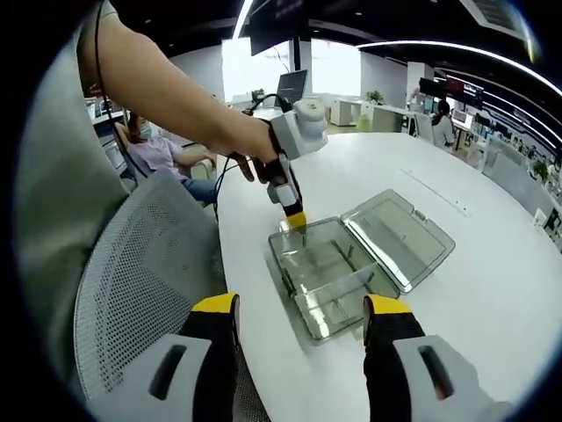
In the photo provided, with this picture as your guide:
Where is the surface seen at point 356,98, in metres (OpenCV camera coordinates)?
(1.676, -3.176, 4.166)

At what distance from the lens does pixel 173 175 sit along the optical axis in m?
0.28

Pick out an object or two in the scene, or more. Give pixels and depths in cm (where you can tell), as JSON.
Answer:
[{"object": "box", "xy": [334, 272], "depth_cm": 26.4}, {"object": "mesh chair", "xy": [140, 264]}]

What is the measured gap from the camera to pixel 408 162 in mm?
619

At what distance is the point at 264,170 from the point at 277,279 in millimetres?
165

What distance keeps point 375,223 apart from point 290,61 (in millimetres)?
4346

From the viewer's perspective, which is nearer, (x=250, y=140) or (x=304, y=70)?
(x=250, y=140)

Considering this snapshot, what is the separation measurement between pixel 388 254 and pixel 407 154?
0.68m

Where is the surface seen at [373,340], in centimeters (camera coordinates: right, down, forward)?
(3.6, 5.9, 6.5)

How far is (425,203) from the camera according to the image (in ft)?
1.31

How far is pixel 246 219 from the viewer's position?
0.38 meters

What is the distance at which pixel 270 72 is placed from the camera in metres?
3.09

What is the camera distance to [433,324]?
0.563ft

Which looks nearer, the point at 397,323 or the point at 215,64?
the point at 397,323

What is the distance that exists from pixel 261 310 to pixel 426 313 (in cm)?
23.7

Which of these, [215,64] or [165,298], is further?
[215,64]

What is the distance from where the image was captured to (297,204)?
0.886 ft

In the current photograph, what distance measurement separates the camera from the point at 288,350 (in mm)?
177
